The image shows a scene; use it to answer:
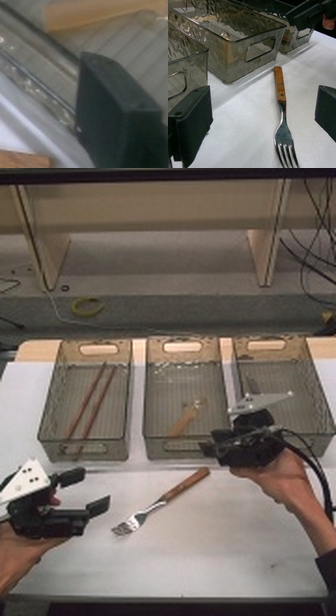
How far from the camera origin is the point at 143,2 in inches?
9.17

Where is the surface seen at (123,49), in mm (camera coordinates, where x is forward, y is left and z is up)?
(228, -23, 22)

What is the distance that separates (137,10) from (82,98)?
145 millimetres

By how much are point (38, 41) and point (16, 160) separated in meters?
0.072

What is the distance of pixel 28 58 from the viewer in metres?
0.170

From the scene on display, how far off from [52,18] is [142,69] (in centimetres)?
6.3

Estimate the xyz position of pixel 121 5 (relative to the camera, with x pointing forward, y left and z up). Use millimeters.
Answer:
(229, -23, 51)

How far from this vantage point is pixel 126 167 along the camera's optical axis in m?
0.082

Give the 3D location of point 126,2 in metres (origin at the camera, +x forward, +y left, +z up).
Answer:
(0.231, -0.026, 0.053)

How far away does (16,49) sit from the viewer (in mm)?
174

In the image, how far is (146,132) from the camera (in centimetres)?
8.0

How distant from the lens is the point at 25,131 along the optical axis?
199mm

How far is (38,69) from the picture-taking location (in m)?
0.171

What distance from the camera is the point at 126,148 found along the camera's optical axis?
0.264 feet

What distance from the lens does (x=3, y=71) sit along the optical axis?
207mm

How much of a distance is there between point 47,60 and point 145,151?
0.260 feet
